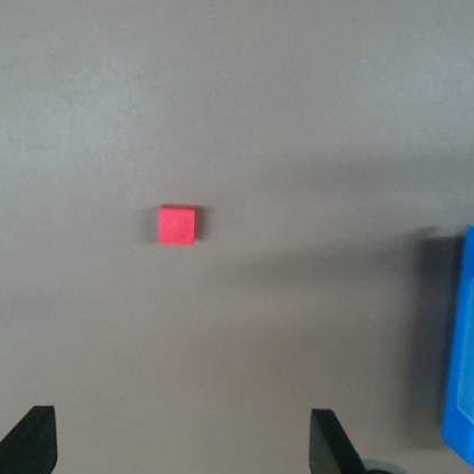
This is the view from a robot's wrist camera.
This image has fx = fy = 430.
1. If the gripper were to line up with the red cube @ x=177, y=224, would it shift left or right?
Pretty sure it's left.
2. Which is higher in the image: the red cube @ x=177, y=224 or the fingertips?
The red cube @ x=177, y=224 is higher in the image.
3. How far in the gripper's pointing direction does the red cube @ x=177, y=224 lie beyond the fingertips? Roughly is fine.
27 cm.
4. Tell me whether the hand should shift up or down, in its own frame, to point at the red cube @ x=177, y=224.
It's up.
